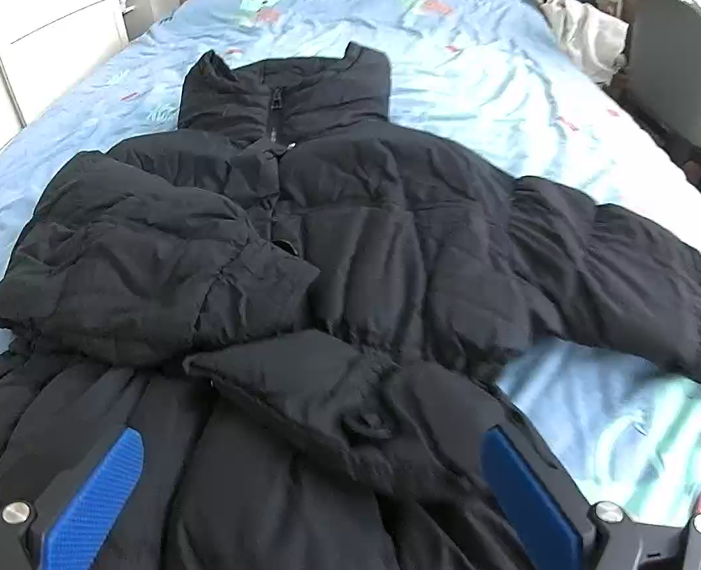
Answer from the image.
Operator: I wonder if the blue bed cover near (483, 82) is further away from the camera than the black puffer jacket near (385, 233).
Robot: Yes
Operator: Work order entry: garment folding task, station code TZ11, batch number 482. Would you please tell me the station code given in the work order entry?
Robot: The station code is TZ11.
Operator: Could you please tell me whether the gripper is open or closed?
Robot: Open
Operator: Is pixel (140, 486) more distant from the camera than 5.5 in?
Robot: Yes
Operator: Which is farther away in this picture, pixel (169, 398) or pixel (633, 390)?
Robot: Pixel (633, 390)
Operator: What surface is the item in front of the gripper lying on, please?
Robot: A bed with a blue patterned cover
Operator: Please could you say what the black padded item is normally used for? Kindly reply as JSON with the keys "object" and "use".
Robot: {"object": "puffer jacket", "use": "keeping a person warm in cold weather"}
